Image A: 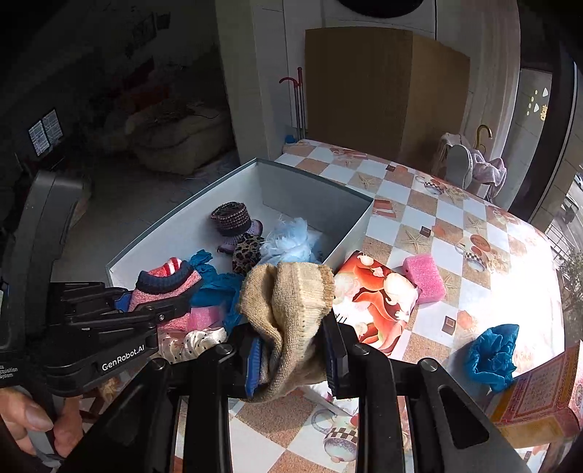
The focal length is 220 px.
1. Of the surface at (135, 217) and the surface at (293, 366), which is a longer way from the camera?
the surface at (135, 217)
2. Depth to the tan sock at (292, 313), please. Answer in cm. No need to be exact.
9cm
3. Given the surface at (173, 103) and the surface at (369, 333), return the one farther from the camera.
the surface at (173, 103)
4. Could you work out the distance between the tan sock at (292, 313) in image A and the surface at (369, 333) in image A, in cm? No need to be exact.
13cm
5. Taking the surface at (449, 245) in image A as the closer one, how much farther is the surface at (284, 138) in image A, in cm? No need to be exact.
103cm
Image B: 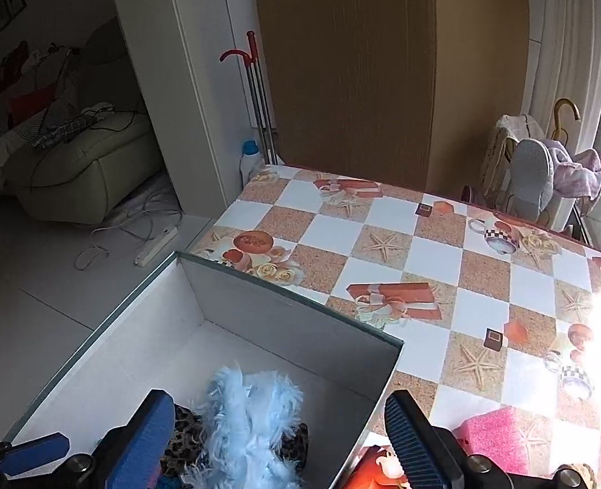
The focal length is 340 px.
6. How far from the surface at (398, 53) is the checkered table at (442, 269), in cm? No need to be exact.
71cm
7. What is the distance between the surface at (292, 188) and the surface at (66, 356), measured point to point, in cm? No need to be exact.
103cm
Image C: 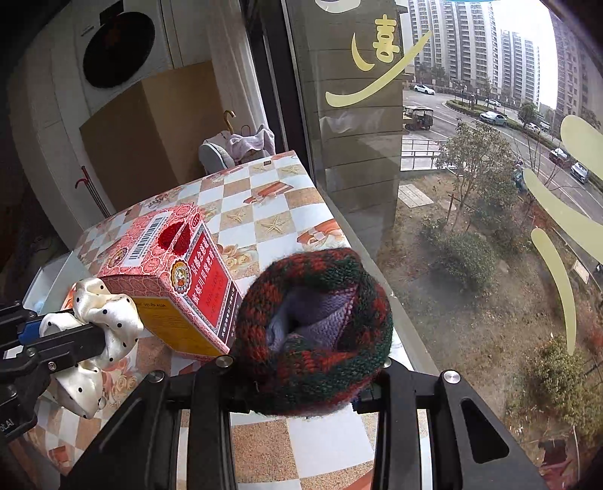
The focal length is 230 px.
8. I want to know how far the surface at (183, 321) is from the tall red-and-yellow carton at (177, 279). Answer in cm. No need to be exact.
4cm
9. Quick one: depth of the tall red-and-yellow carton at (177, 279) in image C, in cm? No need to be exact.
14cm
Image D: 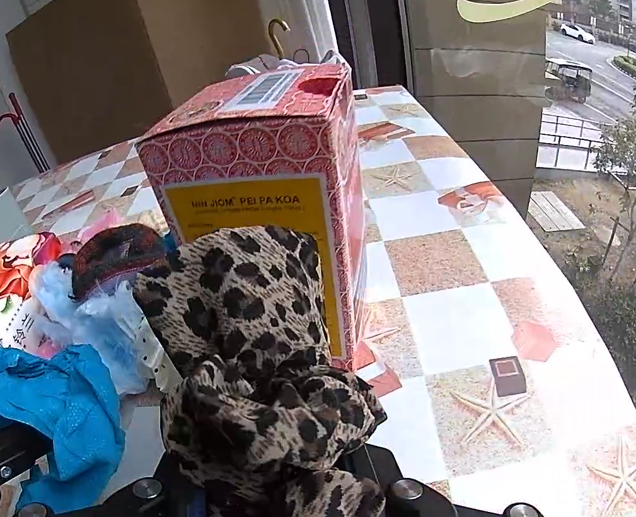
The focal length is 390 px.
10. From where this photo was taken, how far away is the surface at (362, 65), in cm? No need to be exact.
128cm
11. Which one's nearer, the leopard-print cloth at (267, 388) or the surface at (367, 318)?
the leopard-print cloth at (267, 388)
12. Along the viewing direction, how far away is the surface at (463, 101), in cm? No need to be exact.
94cm
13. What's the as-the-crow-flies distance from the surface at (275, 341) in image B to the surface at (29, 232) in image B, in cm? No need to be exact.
206cm
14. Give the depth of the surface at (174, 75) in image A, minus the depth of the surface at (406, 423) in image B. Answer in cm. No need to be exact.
139cm
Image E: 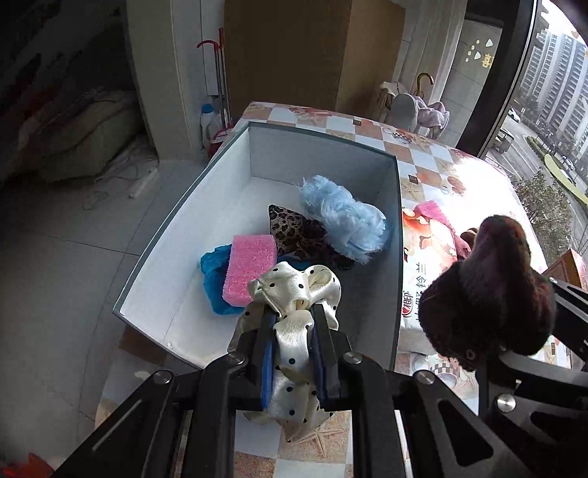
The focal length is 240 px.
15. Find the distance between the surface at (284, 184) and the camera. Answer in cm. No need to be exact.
37cm
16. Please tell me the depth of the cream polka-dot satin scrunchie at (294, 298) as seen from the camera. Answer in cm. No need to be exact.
11cm
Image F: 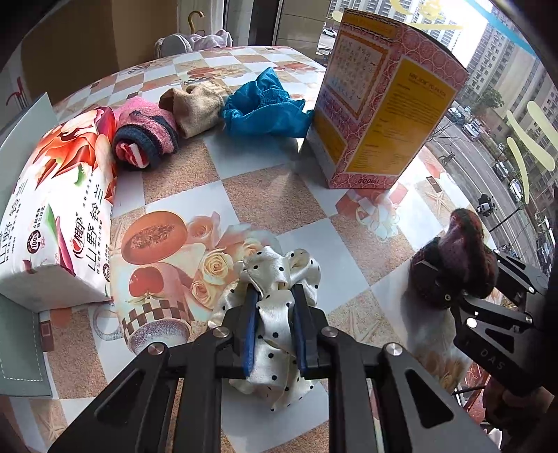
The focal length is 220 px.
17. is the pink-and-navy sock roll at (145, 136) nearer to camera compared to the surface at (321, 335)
no
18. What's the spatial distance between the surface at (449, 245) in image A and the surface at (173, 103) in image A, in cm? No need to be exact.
239cm
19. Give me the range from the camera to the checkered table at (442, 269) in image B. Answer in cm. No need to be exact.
37cm
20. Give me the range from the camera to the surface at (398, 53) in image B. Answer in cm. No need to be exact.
81cm
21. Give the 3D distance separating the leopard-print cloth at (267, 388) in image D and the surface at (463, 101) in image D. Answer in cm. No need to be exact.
105cm
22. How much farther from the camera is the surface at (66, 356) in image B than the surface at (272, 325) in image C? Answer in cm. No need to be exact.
88cm
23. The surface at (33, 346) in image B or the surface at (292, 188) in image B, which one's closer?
the surface at (292, 188) in image B
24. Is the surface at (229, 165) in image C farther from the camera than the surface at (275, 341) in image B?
yes
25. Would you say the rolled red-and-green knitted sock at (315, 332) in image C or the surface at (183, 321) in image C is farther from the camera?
the surface at (183, 321) in image C
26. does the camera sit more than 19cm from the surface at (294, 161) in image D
no
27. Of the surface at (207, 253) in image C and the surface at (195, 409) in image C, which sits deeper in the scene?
the surface at (207, 253) in image C
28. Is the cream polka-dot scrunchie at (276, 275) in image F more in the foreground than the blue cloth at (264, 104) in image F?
yes
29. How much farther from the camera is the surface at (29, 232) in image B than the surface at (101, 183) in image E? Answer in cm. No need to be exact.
46cm
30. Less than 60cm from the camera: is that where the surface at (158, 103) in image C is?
no
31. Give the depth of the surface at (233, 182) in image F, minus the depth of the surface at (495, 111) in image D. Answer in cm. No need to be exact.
-79cm
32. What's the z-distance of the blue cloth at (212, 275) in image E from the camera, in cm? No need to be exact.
23cm
